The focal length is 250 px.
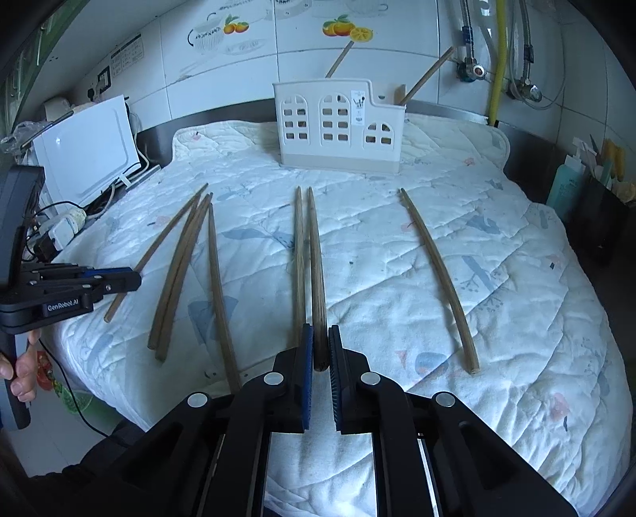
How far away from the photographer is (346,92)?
26.1 cm

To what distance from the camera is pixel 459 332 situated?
135 millimetres

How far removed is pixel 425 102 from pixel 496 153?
6.98 inches

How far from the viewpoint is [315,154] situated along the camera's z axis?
33.9cm

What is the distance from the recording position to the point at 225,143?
0.480 meters

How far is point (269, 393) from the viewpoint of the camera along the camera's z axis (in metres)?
0.071

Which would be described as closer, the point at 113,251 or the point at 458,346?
the point at 458,346

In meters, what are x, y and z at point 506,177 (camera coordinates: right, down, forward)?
(0.386, -0.190, 0.362)

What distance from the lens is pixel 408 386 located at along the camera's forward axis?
115 millimetres

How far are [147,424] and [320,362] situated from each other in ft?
0.376

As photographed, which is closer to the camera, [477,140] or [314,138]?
[314,138]

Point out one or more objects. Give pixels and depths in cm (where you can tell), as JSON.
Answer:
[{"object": "teal bottle", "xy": [564, 183]}, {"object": "white appliance", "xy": [87, 151]}, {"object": "white utensil holder", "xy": [338, 127], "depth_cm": 30.0}, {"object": "single chopstick", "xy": [441, 274], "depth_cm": 17.0}]

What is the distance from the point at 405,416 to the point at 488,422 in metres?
0.083

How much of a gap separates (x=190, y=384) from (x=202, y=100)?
62.1 cm

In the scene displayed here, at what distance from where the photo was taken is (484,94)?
31.0cm

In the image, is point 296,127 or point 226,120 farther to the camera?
point 226,120

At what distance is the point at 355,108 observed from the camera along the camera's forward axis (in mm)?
275

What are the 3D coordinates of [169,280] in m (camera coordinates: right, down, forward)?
(-0.128, 0.009, 0.184)
